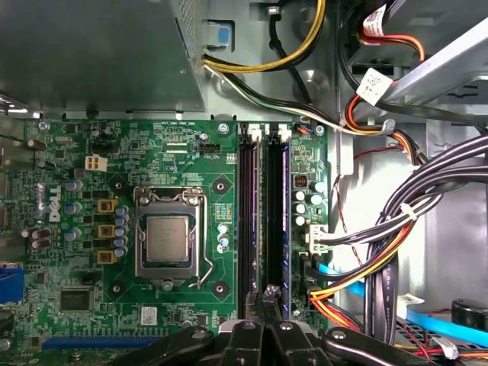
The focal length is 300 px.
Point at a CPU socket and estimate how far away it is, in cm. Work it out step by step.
Pixel: (170, 213)
Edge pixels: (170, 187), (170, 280)
Size in the image = 280 - 187 = 93 px
Physical size: about 6.7 cm
Distance = focal length * physical size / size in the image = 300 * 6.7 / 93 = 21.6 cm
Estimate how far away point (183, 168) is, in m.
0.22
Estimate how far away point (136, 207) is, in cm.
21.8
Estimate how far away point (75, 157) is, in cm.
22.2
